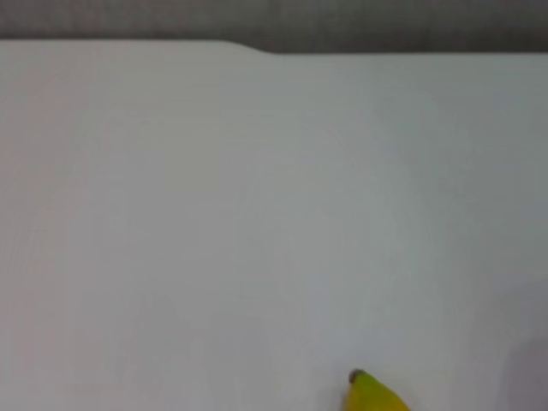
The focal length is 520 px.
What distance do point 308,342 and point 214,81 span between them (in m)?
0.27

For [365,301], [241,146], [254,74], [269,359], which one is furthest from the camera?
[254,74]

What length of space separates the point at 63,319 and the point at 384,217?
21.6 centimetres

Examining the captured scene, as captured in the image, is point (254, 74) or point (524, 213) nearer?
point (524, 213)

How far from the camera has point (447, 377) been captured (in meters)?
0.29

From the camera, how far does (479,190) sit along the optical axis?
0.40 m

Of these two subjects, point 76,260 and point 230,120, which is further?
point 230,120

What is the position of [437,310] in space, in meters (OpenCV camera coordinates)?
(0.102, 0.062, 0.317)

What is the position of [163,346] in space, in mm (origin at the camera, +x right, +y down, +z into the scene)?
(-57, 76, 285)

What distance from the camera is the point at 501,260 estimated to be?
13.73 inches

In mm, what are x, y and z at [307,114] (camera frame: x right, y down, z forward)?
(34, -80, 447)

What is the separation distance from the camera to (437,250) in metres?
0.35

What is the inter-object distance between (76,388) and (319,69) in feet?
1.16

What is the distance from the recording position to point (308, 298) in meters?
0.31

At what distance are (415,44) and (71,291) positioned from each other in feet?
1.36

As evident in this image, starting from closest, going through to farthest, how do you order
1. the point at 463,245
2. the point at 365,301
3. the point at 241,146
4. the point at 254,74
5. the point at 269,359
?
1. the point at 269,359
2. the point at 365,301
3. the point at 463,245
4. the point at 241,146
5. the point at 254,74

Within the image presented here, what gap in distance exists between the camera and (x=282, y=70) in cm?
49.0

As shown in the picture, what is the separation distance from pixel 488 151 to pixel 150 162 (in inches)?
10.72

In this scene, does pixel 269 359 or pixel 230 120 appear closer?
pixel 269 359

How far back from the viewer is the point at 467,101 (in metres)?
0.48

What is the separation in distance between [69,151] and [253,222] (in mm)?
151

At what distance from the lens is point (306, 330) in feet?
0.98

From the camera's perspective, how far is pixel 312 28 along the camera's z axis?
1.690 feet
